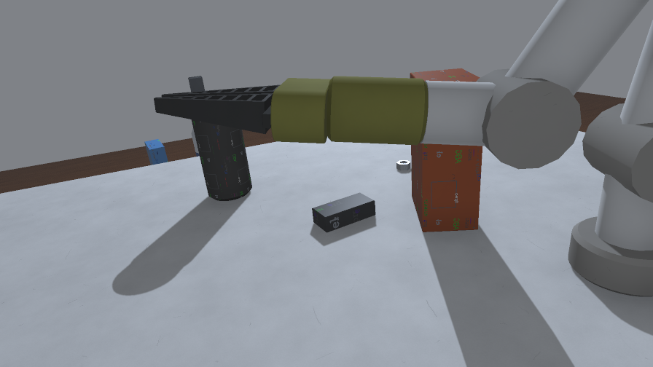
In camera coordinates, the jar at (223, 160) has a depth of twenty-two inches.
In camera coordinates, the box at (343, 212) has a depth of nineteen inches.
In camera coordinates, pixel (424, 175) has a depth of seventeen inches.
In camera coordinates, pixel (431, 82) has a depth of twelve inches.
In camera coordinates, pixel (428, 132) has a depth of twelve inches.
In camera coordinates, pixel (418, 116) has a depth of eleven inches.
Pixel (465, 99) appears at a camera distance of eleven inches.
